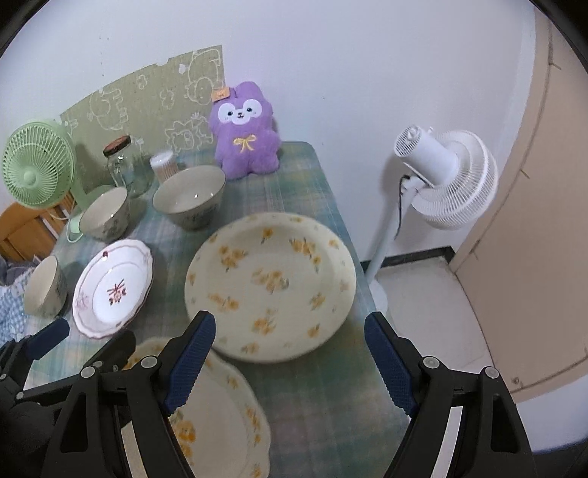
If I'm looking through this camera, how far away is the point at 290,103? 49.9 cm
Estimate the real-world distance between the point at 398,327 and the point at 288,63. 107.7 cm
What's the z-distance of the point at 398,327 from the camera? 94.1 cm
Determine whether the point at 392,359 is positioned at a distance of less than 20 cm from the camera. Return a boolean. True
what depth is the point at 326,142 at 59.6 cm
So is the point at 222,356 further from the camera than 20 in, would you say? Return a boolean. False
